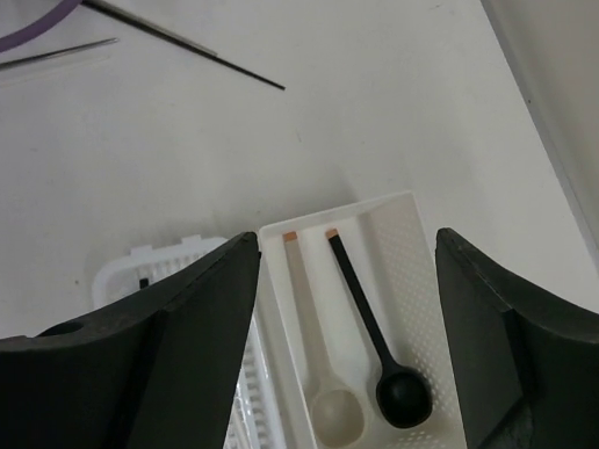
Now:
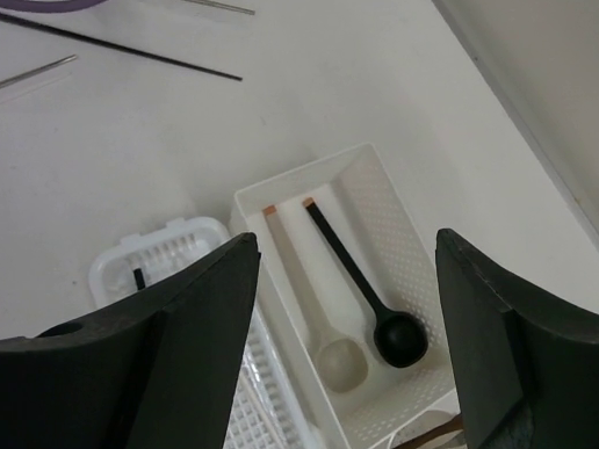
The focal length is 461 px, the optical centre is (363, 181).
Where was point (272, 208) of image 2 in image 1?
[293, 234]
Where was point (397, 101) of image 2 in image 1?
[441, 137]
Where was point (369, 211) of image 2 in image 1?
[394, 255]
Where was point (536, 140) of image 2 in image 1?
[578, 200]
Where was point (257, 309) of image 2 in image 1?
[260, 340]
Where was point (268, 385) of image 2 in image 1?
[258, 422]
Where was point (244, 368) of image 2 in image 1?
[237, 400]
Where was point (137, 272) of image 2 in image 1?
[144, 281]
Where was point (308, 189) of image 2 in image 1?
[334, 220]
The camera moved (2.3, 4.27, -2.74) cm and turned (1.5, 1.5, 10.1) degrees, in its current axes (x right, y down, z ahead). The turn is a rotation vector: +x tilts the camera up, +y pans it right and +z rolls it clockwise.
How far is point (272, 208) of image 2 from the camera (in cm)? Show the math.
Match in image 1: (293, 234)
Lens distortion: small
With the camera's turn undone = (293, 234) rotated by (-1.5, -1.5, -10.1) degrees = (292, 259)
Parallax in y = 259 - 208 = 51 px
Pixels from centre = 259 - 181 = 78 px
Depth = (focal length * move down - pixels from centre * move ahead) / parallax = (461 * 4.27 - 78 * (-2.74)) / 51 = (1968.47 - (-213.72)) / 51 = 2182.19 / 51 = 42.8 cm
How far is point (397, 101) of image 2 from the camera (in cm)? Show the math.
Match in image 1: (441, 137)
Lens distortion: small
With the camera's turn undone = (441, 137) rotated by (-1.5, -1.5, -10.1) degrees = (421, 137)
Parallax in y = 137 - 101 = 36 px
Pixels from centre = 137 - 181 = -44 px
Depth = (focal length * move down - pixels from centre * move ahead) / parallax = (461 * 4.27 - (-44) * (-2.74)) / 36 = (1968.47 - 120.56) / 36 = 1847.91 / 36 = 51.3 cm
